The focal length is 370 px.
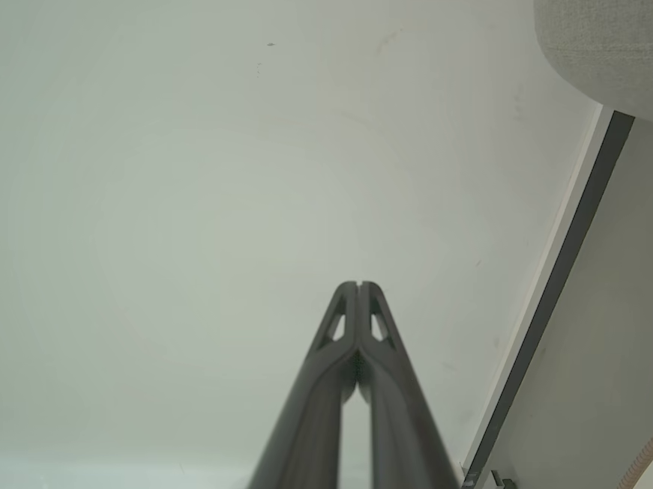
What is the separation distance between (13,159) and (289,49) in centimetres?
47.2

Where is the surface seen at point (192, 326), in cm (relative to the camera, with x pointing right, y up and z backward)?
(-28.1, -17.2, -77.0)

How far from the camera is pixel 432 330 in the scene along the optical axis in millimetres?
769

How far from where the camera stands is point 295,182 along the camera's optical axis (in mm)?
633

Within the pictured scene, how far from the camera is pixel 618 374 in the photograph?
1.821 feet

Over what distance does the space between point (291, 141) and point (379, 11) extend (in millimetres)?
223

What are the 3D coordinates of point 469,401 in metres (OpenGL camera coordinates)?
(0.356, -0.397, -0.867)

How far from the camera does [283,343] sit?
0.790 m

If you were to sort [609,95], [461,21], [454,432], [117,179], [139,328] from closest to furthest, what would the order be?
[609,95] → [461,21] → [117,179] → [139,328] → [454,432]

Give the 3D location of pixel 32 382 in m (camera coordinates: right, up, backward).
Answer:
(-0.653, -0.307, -0.824)

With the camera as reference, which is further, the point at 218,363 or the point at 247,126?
the point at 218,363

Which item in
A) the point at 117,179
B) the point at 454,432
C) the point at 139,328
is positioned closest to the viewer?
the point at 117,179

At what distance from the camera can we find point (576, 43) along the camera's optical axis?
26.4 centimetres

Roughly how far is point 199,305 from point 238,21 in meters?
0.500

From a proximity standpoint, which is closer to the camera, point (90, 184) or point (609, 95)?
point (609, 95)

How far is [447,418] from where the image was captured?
89.3cm

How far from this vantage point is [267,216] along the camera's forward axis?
66.2 cm

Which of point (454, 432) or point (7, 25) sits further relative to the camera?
point (454, 432)

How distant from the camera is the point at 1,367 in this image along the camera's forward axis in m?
0.797

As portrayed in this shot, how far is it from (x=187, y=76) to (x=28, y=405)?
841mm

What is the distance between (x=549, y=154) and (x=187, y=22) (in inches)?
23.36

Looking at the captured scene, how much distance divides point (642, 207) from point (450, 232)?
0.310 metres

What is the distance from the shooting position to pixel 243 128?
1.959 feet
